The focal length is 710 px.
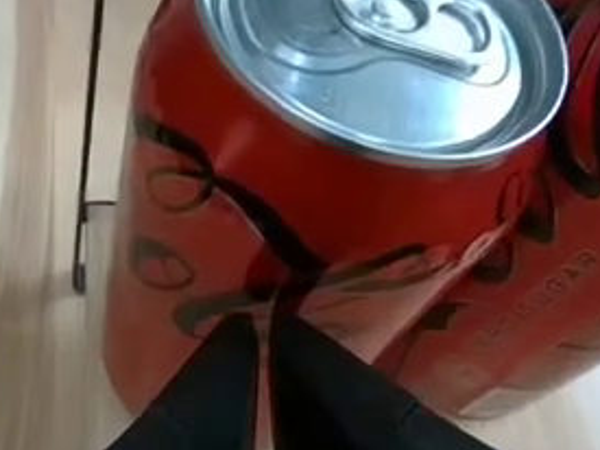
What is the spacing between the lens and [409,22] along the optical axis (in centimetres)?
10.4

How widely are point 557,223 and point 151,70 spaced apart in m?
0.080

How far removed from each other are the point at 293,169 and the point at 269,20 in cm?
2.1

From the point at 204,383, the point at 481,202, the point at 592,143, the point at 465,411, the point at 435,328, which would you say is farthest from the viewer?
the point at 465,411

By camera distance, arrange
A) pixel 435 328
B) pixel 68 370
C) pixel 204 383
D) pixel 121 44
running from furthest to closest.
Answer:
pixel 121 44 > pixel 68 370 > pixel 435 328 > pixel 204 383

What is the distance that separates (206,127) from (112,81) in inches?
8.65

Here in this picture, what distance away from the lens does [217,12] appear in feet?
0.313

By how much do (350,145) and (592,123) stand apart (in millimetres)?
55

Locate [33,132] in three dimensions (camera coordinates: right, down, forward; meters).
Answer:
(-0.107, -0.037, 0.275)

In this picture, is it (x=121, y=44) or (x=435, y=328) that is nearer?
(x=435, y=328)

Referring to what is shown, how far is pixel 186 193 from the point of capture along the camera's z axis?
0.352ft

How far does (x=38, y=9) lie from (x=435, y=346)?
23.8cm

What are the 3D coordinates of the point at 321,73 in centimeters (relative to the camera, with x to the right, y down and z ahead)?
(0.3, -2.0, 9.5)

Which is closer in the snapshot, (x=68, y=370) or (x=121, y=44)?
(x=68, y=370)

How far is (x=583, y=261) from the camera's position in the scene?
0.141 m

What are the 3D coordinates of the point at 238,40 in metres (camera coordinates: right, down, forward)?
(-0.008, -0.025, 0.094)

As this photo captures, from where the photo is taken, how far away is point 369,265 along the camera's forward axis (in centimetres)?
10.8

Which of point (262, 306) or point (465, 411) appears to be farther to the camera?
point (465, 411)

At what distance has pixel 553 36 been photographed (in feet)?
0.367

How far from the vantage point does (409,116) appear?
0.315ft

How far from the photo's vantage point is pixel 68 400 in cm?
22.2

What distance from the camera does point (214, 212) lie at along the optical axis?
106 millimetres

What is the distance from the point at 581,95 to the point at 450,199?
4.2 centimetres
